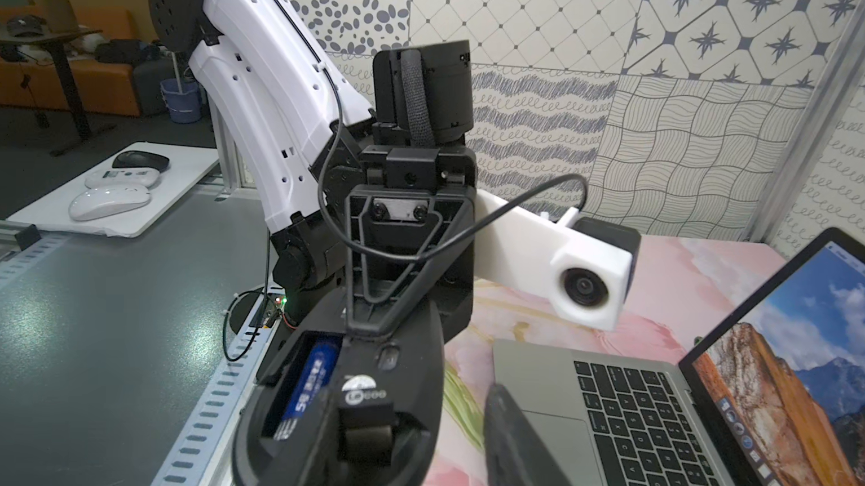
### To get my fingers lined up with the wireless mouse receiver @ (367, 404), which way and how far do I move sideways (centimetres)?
Left: 1cm.

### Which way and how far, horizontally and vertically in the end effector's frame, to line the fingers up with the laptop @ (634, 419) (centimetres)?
Right: 23cm and down: 28cm.

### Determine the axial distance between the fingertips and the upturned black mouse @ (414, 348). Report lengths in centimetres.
3cm.

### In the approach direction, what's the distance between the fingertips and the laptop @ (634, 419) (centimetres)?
19cm.

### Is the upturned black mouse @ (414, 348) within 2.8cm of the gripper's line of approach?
Yes.

